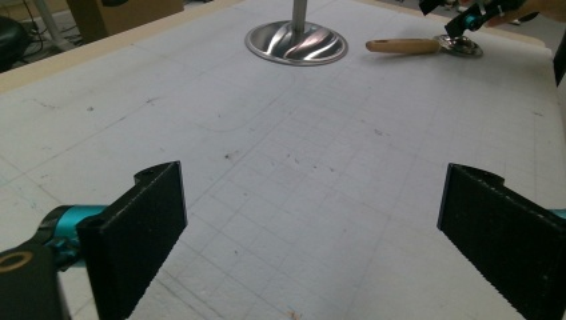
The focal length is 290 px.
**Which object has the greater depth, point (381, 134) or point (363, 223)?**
point (381, 134)

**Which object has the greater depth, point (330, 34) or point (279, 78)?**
point (330, 34)

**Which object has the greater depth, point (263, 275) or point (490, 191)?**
point (263, 275)

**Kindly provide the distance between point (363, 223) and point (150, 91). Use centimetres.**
about 25.9cm

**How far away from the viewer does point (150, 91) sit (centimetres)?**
about 31.5cm

